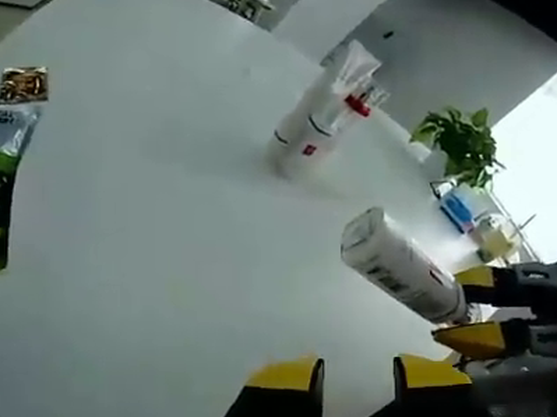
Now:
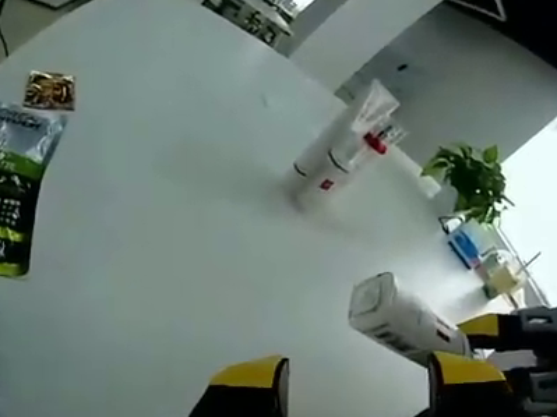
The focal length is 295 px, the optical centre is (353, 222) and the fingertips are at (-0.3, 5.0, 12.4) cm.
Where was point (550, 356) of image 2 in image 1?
[548, 312]
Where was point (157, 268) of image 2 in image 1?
[139, 249]
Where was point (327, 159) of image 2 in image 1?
[308, 124]
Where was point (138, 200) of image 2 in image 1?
[117, 182]
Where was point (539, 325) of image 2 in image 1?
[535, 280]
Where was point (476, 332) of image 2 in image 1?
[471, 283]
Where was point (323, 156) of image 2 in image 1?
[303, 122]
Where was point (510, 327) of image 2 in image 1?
[505, 280]
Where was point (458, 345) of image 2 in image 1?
[452, 293]
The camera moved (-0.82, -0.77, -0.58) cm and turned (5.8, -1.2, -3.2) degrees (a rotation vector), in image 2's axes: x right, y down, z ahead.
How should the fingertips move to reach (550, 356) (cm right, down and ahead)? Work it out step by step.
In image 1: (548, 312)
Lens distortion: too large to triangulate
Estimated depth: about 18.5 cm
Right of the camera: about 16.3 cm
Down from the camera: about 11.1 cm
From the fingertips = (right, down, depth) - fingertips = (16.3, 11.1, 18.5) - (-0.3, 5.0, 12.4) = (16.6, 6.1, 6.1) cm
Between the fingers? no
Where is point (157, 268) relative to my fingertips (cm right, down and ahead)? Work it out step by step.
In image 1: (139, 249)
Lens distortion: too large to triangulate
Estimated depth: about 17.1 cm
Right of the camera: about -13.8 cm
Down from the camera: about 3.2 cm
From the fingertips = (right, down, depth) - fingertips = (-13.8, 3.2, 17.1) - (-0.3, 5.0, 12.4) = (-13.5, -1.8, 4.7) cm
Between the fingers? no
